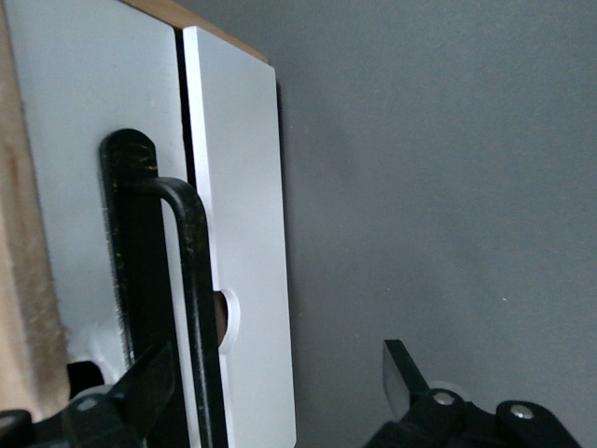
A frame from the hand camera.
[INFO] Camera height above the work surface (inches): 11
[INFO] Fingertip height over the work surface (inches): 6
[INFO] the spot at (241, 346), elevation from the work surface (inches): 4
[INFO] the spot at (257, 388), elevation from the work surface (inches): 3
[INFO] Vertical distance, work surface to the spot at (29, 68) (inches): 8
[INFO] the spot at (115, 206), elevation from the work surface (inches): 7
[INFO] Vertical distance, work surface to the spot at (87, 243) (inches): 7
